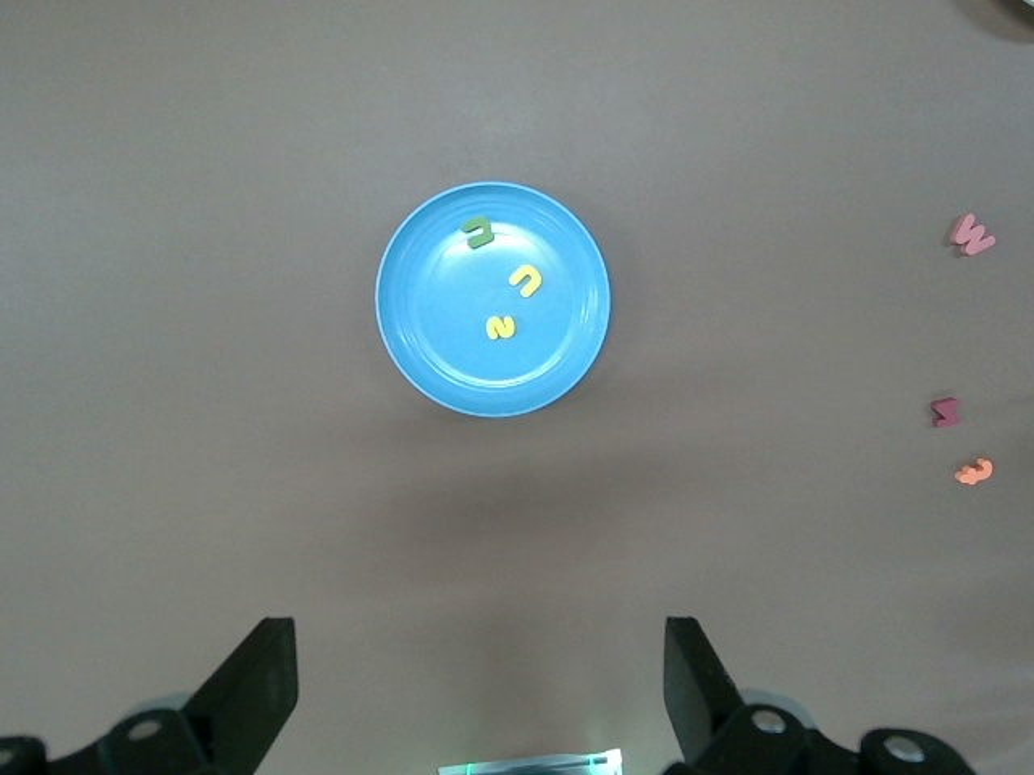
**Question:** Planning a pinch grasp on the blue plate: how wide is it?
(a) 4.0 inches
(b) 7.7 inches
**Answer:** b

